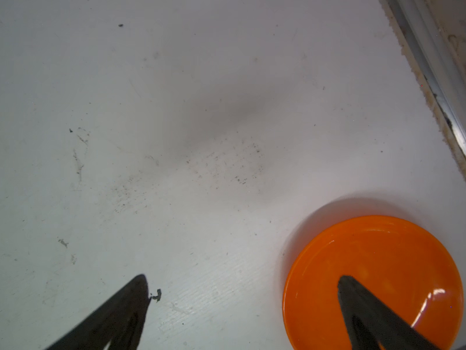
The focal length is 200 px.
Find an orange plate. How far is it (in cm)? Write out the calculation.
Location: (380, 249)
Edge pixels: (286, 283), (461, 282)
Size in pixels = √((461 − 286)² + (283 − 282)²) = 175 px
Real size ≈ 14.6 cm
Depth = focal length × real size / size in pixels = 200 × 14.6 / 175 = 16.7 cm
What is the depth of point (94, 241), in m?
0.191
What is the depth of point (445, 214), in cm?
17.7
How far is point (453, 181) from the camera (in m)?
0.175
